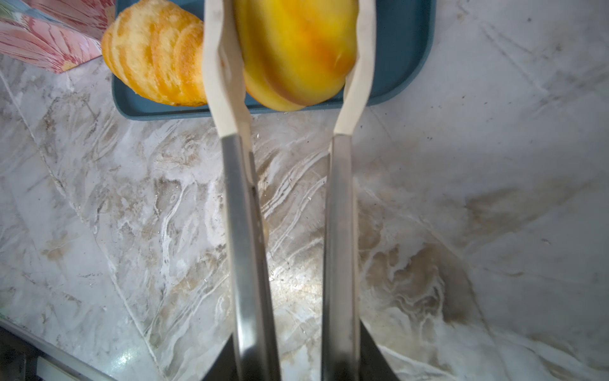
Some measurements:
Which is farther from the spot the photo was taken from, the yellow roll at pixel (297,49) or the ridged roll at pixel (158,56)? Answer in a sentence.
The more distant is the ridged roll.

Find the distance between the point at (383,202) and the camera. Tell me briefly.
Looks like 13.8 centimetres.

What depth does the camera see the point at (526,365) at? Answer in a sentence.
I'd say 11.3 centimetres.

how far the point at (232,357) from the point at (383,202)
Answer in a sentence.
The distance is about 11.2 centimetres.

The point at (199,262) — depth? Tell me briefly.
18.4 centimetres or so.

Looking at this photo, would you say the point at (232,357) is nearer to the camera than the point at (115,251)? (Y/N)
Y.

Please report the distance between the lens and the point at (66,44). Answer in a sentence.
I'd estimate 22.0 centimetres.

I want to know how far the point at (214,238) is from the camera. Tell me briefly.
Looks like 18.0 centimetres.

